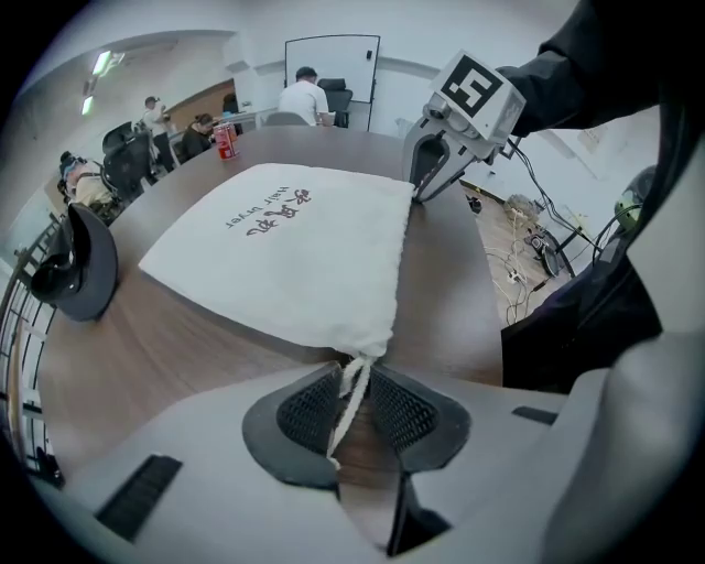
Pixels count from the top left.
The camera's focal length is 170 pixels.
Q: Ranking pixel (393, 269) and pixel (331, 176) by distance from the camera, which comes out farther? Answer in a sentence.
A: Of pixel (393, 269) and pixel (331, 176), the more remote from the camera is pixel (331, 176).
Q: Need depth of pixel (301, 164) from the camera. Roughly is fine. Answer in a sentence.
A: The distance from the camera to pixel (301, 164) is 27 centimeters.
Q: Now find how far pixel (379, 174) is from pixel (296, 246). Roughly is fine. Answer in a sentence.
A: The 3D distance between pixel (296, 246) and pixel (379, 174) comes to 23 centimeters.
Q: Who's closer to the camera, pixel (296, 246) or pixel (351, 357)? Answer in a sentence.
A: Depth-wise, of pixel (296, 246) and pixel (351, 357), the nearer is pixel (351, 357).
